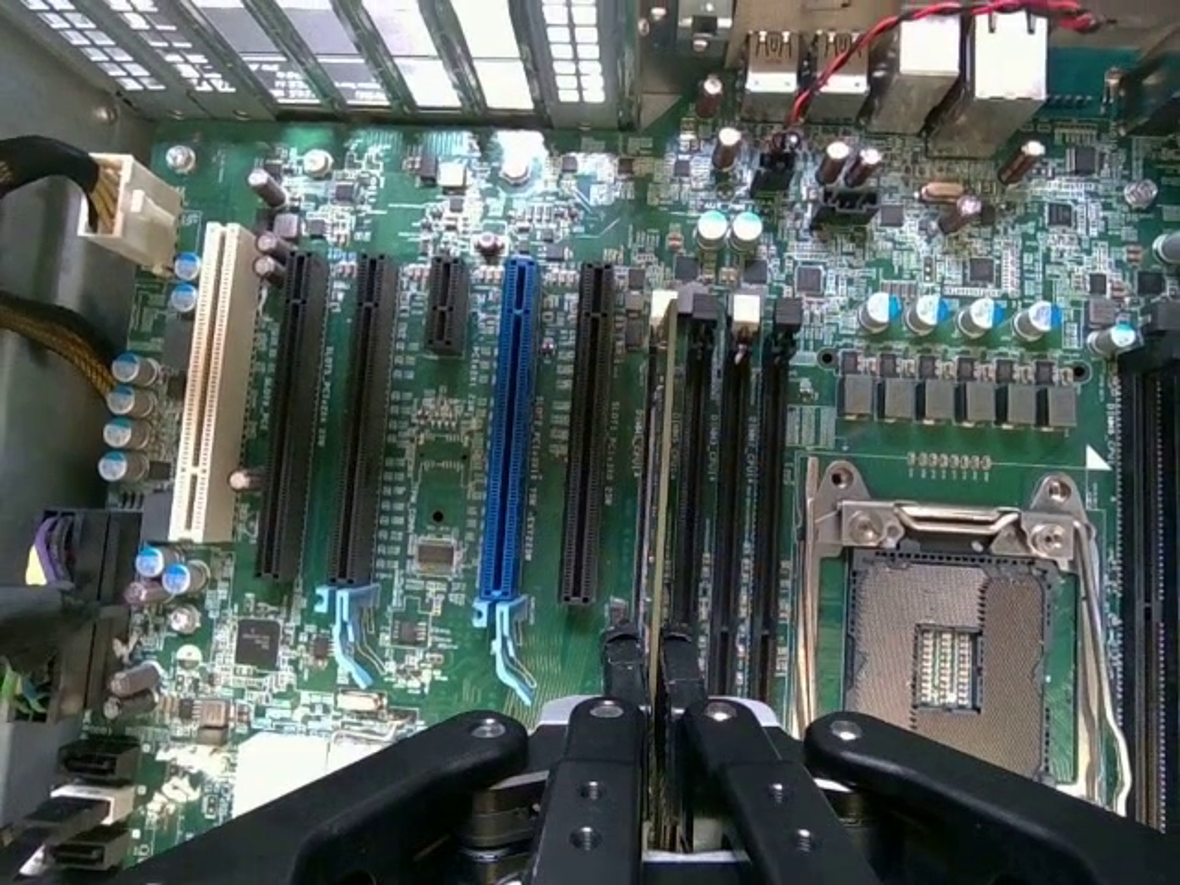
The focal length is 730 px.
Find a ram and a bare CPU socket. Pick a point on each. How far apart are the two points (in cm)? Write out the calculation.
Ram: pixel (655, 478), depth: about 19.3 cm
Bare CPU socket: pixel (959, 644), depth: about 18.5 cm
Offset across the image: about 8.8 cm
Depth offset = 19.3 - 18.5 = 0.8 cm
Straight-line distance = sqrt(offset across the image^2 + depth offset^2) = sqrt(8.8^2 + 0.8^2) = 8.8 cm
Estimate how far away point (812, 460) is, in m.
0.192
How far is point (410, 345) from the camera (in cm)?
20.4
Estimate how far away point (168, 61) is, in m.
0.188
